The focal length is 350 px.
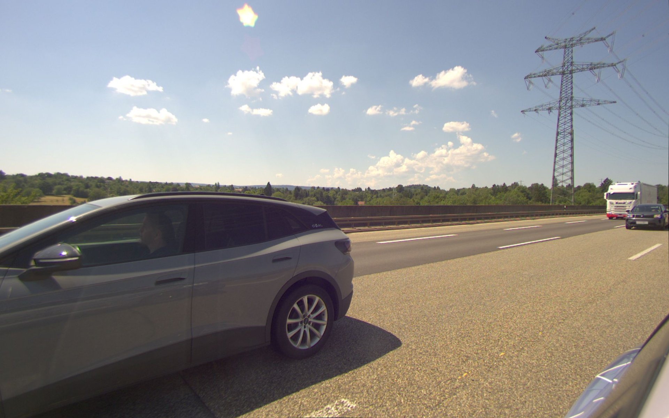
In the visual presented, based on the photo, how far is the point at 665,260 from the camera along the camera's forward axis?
9.37 meters

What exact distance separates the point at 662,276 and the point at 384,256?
609cm

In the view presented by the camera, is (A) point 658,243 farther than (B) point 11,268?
Yes

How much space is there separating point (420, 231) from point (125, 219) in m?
17.8

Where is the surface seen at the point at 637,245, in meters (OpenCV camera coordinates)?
(11.19, 1.42, 12.57)

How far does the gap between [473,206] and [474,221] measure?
249 centimetres

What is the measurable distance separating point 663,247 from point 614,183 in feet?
103

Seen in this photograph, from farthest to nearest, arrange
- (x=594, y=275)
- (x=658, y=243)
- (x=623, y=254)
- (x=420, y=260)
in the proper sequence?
(x=658, y=243) > (x=623, y=254) > (x=420, y=260) > (x=594, y=275)

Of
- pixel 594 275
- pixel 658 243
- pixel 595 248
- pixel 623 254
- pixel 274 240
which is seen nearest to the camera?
pixel 274 240

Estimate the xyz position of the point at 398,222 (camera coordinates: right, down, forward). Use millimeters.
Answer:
(4732, 1145, 23950)

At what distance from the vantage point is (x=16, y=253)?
9.49ft

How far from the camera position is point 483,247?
40.1 feet

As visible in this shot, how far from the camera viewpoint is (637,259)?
9.52 meters

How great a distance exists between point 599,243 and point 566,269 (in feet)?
23.0

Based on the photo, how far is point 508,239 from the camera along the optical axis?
14.9 m

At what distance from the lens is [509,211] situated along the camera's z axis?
107 ft

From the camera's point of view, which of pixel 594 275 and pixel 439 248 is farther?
pixel 439 248

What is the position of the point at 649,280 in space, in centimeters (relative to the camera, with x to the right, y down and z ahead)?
(637, 144, 689)

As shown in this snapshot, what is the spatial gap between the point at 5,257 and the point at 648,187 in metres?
51.5

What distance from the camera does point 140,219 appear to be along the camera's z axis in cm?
272

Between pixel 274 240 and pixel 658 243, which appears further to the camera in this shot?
pixel 658 243

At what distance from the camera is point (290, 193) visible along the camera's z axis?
366 cm

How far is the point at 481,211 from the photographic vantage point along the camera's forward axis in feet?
104
